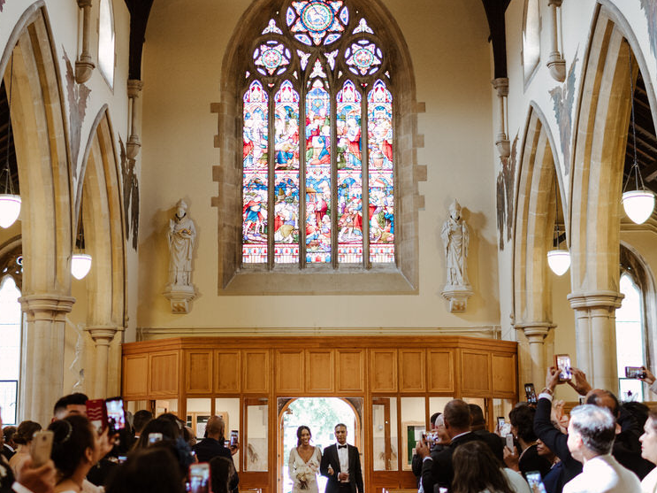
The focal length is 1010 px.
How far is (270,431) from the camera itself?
13.7 meters

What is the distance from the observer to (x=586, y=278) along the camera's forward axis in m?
11.2

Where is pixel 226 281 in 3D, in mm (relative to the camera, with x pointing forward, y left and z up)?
(15459, 1555, -528)

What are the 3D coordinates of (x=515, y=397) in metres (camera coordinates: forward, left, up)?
(14.87, -2.75, -2.22)

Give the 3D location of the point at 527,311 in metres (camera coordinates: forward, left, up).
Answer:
(14.35, -2.82, -0.91)

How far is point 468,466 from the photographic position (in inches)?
157

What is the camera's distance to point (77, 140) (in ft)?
38.3

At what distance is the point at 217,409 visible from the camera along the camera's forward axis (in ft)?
45.3

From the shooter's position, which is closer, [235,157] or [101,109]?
[101,109]

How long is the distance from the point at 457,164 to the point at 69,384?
6.75 metres

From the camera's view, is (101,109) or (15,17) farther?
(101,109)

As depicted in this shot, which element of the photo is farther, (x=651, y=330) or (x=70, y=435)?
(x=651, y=330)

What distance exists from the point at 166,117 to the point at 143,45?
1.17m

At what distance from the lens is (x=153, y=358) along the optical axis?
14.3 metres

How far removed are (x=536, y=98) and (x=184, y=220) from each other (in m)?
5.48

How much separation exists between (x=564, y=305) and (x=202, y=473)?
1469 centimetres

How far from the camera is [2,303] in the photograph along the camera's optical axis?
54.2ft

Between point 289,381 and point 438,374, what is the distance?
204 cm

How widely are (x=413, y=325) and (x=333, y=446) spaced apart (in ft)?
17.2

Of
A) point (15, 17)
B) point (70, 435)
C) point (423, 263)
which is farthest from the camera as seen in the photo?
point (423, 263)

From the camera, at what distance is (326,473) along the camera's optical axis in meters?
10.1

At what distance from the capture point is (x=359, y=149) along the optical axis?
1633 centimetres

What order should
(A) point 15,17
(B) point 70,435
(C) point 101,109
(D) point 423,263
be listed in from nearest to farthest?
1. (B) point 70,435
2. (A) point 15,17
3. (C) point 101,109
4. (D) point 423,263
